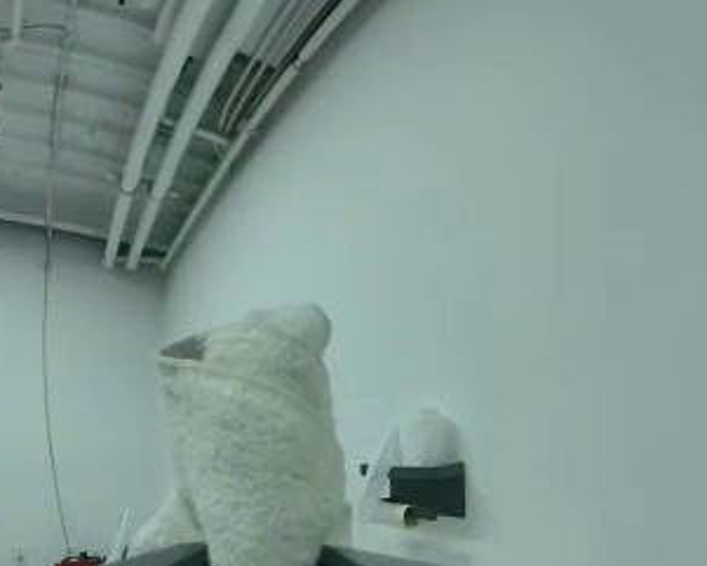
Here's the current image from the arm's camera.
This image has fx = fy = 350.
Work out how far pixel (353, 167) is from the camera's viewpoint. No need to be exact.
Around 1.06 meters
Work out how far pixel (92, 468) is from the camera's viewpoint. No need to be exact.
Around 1.71 meters
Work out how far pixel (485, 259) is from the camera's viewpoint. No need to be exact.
Around 0.69 meters
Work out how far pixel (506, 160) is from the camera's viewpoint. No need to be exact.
Around 0.70 meters
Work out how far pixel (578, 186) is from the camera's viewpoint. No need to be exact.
Around 0.59 meters
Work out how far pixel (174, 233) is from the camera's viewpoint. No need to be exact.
Around 2.67 meters
